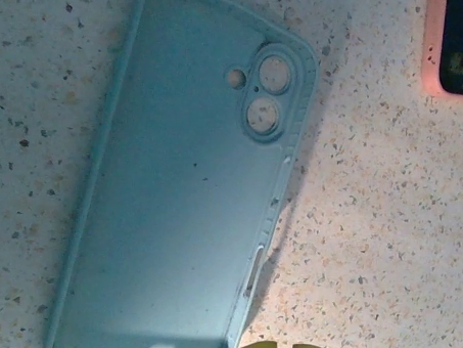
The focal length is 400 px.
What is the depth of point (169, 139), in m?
0.15
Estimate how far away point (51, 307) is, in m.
0.14
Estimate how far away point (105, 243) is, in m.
0.15
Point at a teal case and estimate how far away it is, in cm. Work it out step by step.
Position in the image: (177, 178)
Edge pixels: (90, 169), (275, 221)
Size in the image = √((275 - 90)² + (221 - 169)²) = 192 px
Real size ≈ 7.9 cm
Depth = focal length · real size / size in the image = 400 · 7.9 / 192 = 16.5 cm
